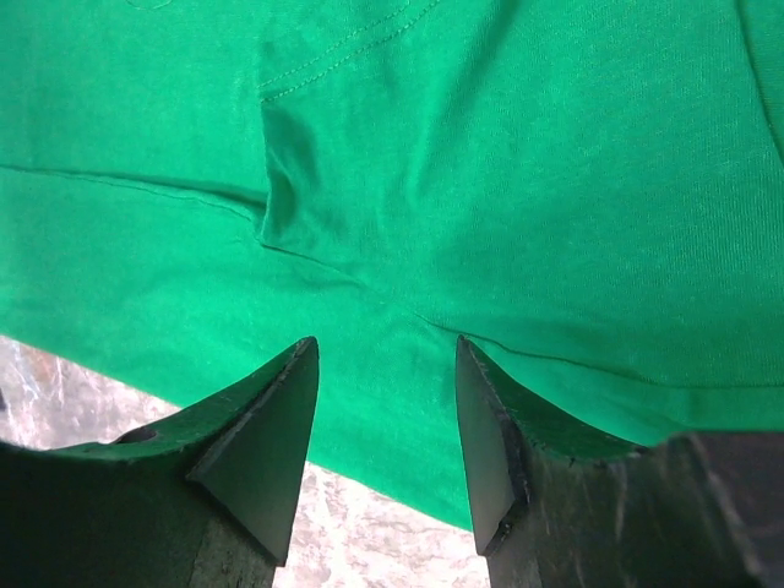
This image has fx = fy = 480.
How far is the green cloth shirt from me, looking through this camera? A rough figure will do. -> 6 in
